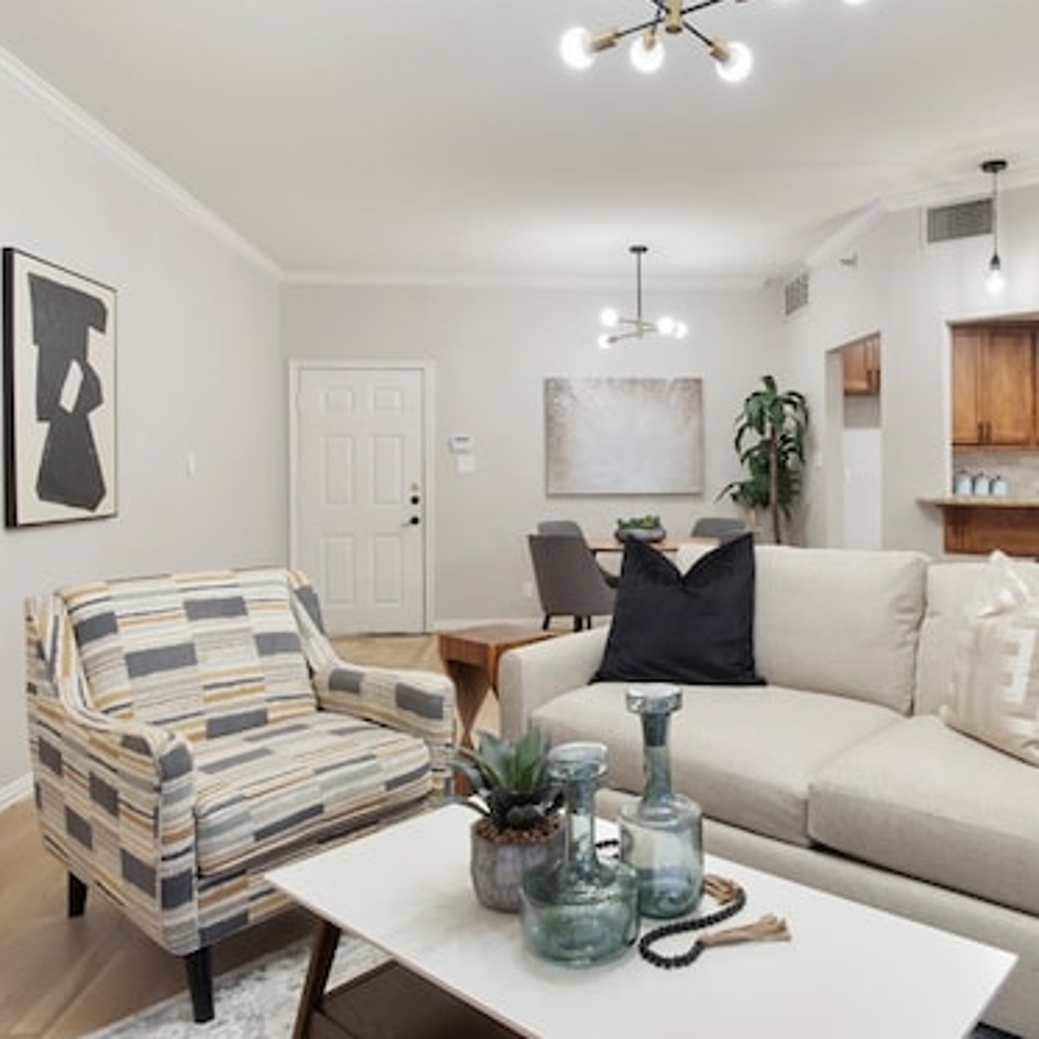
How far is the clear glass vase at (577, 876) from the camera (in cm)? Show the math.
Edges: (580, 742), (580, 967)
Physical span ≈ 33.7 cm
Span in pixels = 967 - 742 = 225 px
Focal length ≈ 880 px
Depth = focal length * physical span / span in pixels = 880 * 33.7 / 225 = 131.8 cm
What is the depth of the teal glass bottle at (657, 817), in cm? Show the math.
Edges: (657, 683), (664, 923)
Physical span ≈ 38.7 cm
Span in pixels = sqrt((664 - 657)^2 + (923 - 683)^2) = 240 px
Depth = focal length * physical span / span in pixels = 880 * 38.7 / 240 = 141.9 cm
